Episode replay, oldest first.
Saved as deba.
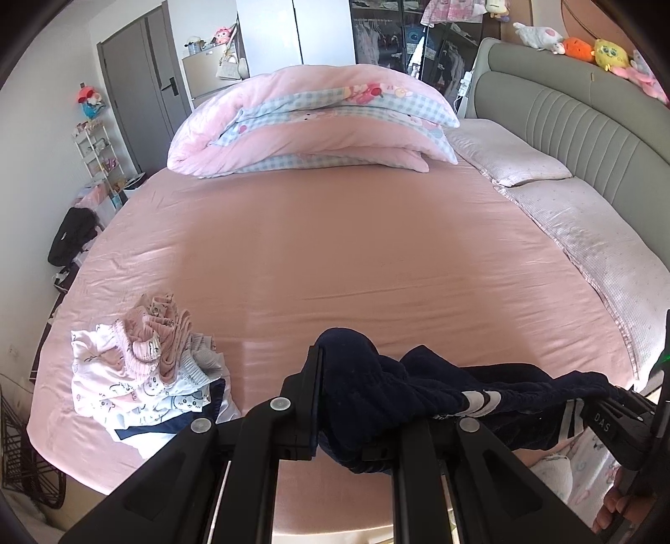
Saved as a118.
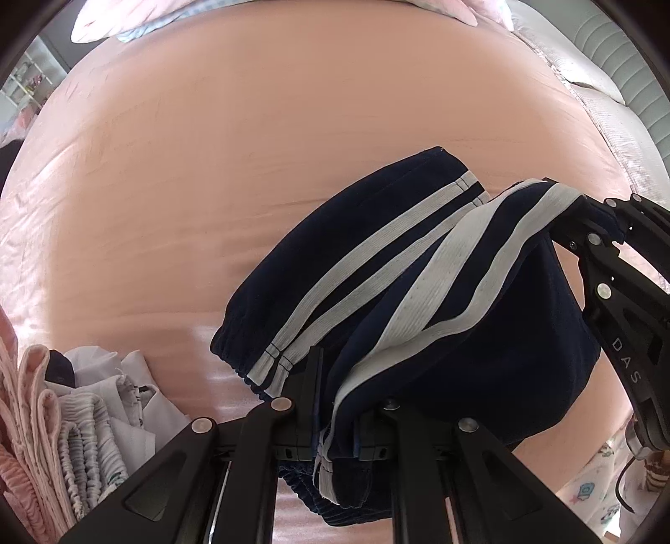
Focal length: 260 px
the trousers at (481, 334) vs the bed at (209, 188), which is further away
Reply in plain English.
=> That's the bed.
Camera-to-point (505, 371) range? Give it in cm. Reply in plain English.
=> About 12.2 cm from the camera.
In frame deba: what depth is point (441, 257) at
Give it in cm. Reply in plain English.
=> It's roughly 47.4 cm from the lens.
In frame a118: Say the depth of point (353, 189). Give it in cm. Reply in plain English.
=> About 15.1 cm from the camera.
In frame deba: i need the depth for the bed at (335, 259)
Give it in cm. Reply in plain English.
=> Around 49.7 cm.
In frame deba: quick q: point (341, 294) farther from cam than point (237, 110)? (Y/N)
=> N
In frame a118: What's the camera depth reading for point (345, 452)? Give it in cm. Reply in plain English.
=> The depth is 7.6 cm.
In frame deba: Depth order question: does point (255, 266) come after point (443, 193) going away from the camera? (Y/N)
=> N
